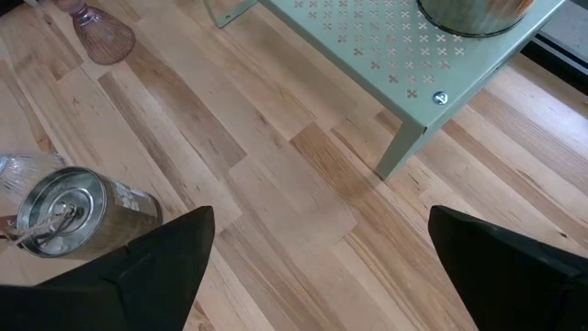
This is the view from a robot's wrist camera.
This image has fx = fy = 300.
The silvery tagged jar seen at (x=108, y=212) appears at a camera distance of 24.5 cm.
With the gripper as reference, the silvery tagged jar seen at (x=108, y=212) sits to the left.
